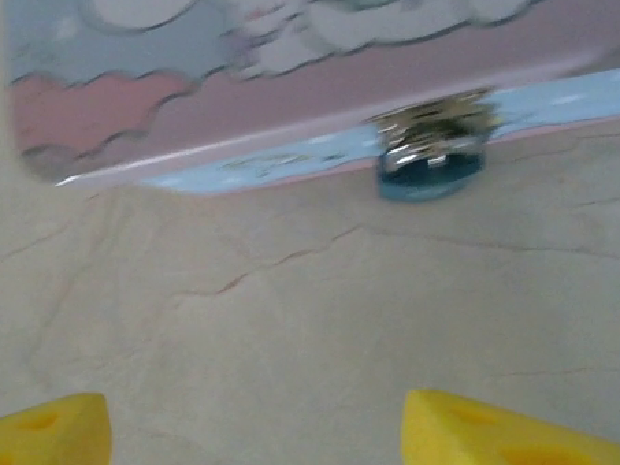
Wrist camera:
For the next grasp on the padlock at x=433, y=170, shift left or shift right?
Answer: right
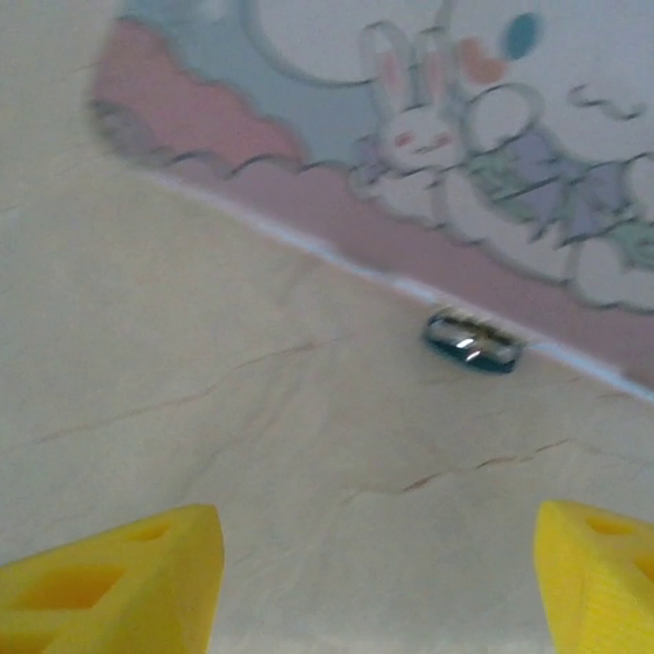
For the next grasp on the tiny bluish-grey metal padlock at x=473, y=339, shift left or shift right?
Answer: right
